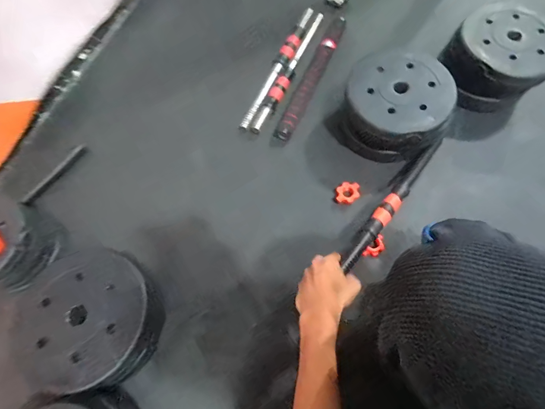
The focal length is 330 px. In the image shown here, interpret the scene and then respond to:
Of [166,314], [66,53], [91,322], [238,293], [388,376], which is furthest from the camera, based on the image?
[66,53]

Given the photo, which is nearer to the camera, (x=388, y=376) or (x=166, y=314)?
(x=388, y=376)

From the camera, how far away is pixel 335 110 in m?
0.740

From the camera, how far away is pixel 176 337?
0.627 meters

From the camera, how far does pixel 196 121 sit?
844mm

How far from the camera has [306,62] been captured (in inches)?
32.55

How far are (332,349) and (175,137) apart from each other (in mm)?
628

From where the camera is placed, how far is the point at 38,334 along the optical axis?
547mm

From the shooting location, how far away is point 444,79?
62.8cm

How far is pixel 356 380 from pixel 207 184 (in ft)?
1.937

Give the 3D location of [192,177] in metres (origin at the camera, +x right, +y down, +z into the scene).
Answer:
(-0.198, -0.068, 0.831)

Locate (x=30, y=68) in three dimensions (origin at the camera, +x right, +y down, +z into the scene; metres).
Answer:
(-0.574, -0.325, 0.807)

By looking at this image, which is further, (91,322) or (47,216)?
(47,216)

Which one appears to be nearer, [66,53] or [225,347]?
[225,347]

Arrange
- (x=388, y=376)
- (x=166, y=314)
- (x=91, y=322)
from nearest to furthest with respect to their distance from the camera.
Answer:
(x=388, y=376) < (x=91, y=322) < (x=166, y=314)

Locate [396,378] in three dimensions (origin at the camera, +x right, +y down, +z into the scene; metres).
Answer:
(0.140, 0.194, 0.364)

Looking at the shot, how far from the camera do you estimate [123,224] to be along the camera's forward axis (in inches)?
29.45

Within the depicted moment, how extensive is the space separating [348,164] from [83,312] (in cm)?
59.1

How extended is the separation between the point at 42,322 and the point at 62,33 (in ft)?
2.314

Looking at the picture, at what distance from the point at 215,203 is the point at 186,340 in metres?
0.333

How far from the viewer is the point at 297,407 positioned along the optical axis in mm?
372

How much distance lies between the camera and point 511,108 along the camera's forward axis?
0.733m

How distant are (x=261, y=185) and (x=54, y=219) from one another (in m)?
0.452
